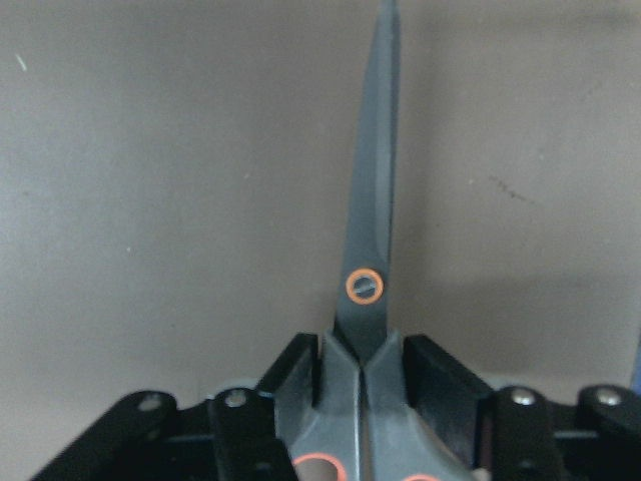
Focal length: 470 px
The spot at (434, 312) lies at roughly 0.151 m from the camera.
The camera is separated from the spot at (281, 304) by 0.153 m.
The picture puts the spot at (357, 23) at a depth of 0.135 m.
The spot at (62, 235) appears at a camera distance of 0.152 m.
The spot at (434, 312) lies at a distance from the spot at (281, 304) of about 0.049 m.
From the lens, the spot at (310, 256) is about 0.150 m away.
